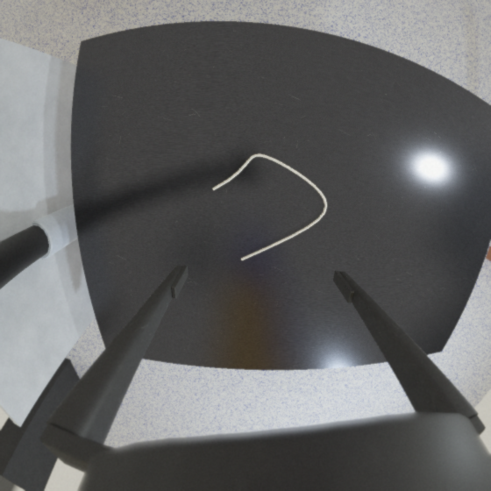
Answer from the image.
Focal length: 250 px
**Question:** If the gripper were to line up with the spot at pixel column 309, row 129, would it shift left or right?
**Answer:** right

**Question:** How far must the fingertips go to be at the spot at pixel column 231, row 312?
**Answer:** about 380 millimetres

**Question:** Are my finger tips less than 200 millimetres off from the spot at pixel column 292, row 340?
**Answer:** no

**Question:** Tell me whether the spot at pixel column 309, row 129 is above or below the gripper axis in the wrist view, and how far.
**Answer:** up by 123 millimetres

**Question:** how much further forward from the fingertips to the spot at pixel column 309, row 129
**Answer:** about 288 millimetres

